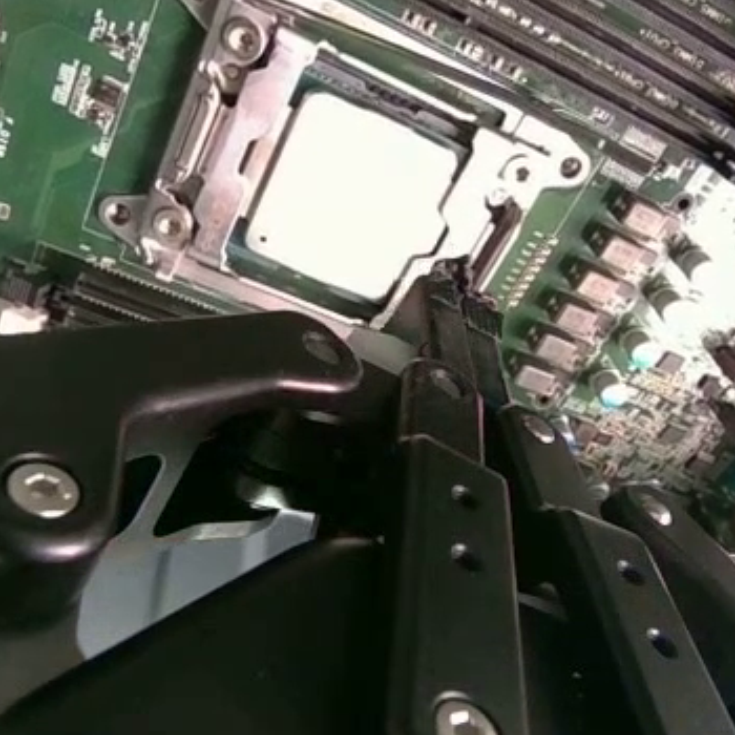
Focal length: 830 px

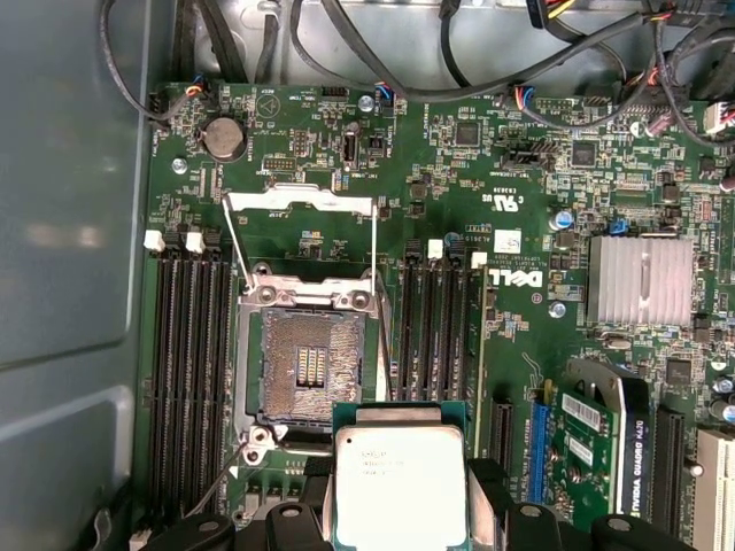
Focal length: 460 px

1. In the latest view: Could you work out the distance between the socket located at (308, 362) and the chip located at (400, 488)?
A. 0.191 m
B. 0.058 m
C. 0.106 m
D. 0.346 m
C
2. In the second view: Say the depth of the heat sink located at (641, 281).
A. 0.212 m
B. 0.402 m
A
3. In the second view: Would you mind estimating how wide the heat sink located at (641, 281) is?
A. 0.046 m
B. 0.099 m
A
